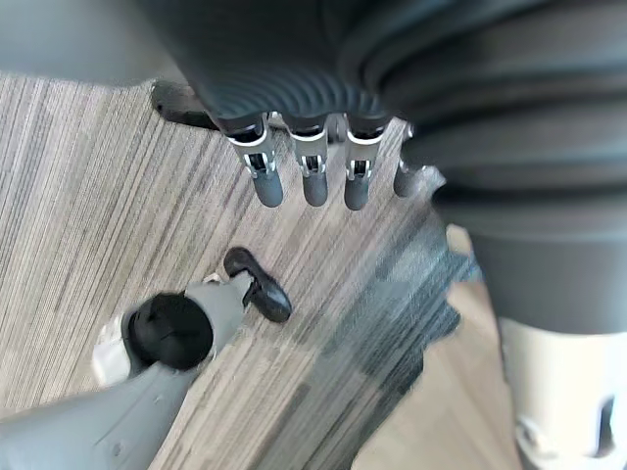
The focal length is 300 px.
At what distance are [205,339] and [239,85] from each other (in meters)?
0.296

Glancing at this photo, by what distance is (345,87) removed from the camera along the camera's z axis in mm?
71

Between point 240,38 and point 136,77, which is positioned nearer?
point 240,38

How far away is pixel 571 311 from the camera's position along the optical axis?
5.4 cm

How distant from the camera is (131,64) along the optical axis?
0.123m

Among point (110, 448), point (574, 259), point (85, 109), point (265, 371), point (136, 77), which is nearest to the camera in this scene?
point (574, 259)

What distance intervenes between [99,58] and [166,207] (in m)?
0.515

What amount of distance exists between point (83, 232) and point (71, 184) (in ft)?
0.307

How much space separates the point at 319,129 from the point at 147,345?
0.256m

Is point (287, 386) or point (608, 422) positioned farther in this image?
point (287, 386)

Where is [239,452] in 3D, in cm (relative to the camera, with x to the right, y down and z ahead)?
(-20.0, 50.8, 72.2)

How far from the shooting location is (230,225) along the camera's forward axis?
59.3cm

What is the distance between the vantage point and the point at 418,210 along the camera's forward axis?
57.5 cm

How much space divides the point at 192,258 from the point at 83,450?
1.496 feet

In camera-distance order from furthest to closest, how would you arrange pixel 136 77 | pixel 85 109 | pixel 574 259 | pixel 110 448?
pixel 85 109 → pixel 110 448 → pixel 136 77 → pixel 574 259

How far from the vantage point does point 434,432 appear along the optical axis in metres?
0.338

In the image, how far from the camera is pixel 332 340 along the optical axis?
2.146ft

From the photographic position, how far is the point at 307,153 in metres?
0.152

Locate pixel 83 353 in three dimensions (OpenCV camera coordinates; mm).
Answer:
(-522, 241, 651)

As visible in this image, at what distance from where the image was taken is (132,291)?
61.7cm

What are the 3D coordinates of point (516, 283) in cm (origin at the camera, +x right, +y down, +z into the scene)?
(3.8, 0.8, 5.8)

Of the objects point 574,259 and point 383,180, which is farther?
point 383,180

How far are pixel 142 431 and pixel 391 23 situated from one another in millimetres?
279
